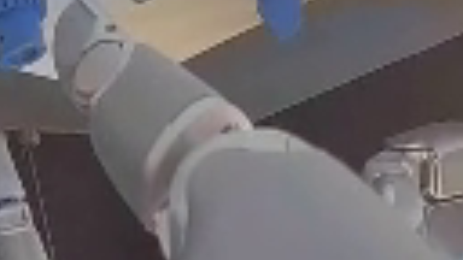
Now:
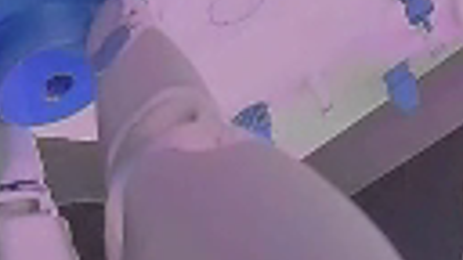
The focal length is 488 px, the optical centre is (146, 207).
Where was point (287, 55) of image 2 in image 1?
out of view
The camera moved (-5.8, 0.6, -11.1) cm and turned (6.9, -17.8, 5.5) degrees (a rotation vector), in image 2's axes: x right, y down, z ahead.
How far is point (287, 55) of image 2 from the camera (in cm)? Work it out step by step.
Same point in image 1: out of view, so can't triangulate
Depth ≈ 22.6 cm
